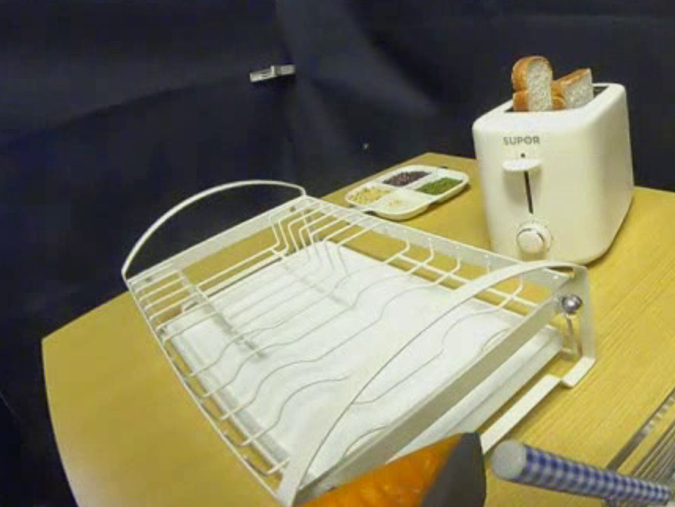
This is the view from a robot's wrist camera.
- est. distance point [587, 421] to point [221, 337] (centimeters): 35
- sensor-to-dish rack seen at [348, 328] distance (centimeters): 45
